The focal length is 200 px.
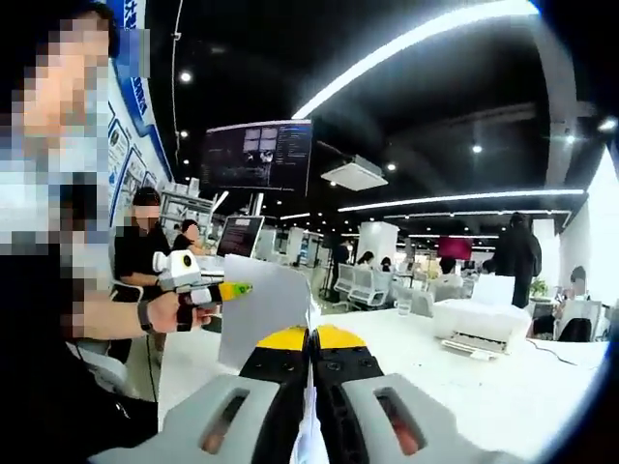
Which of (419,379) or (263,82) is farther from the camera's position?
(263,82)

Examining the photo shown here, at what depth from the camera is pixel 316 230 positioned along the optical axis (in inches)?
210.52

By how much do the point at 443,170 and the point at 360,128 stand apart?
1.797 m

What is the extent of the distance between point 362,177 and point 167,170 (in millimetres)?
4481

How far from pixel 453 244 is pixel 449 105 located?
198.9 centimetres

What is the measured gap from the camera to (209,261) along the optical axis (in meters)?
0.817

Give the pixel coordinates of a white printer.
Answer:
(484, 324)

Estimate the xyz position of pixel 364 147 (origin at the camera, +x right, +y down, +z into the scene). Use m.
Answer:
(0.899, -1.466, 3.087)

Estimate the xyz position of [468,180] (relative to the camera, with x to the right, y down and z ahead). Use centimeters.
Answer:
(310.4, -108.1, 299.2)

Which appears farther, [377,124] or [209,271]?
[377,124]

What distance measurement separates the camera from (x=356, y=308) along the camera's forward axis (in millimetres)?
3461

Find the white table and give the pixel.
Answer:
[503,396]

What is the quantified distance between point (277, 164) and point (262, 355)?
88.2cm

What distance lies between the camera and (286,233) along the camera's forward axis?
517.4 centimetres

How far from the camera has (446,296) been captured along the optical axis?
199.7 cm

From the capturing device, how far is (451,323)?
0.589 metres

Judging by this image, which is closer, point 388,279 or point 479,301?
point 479,301

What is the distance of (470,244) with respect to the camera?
98.66 inches

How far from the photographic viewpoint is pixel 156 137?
241.2cm
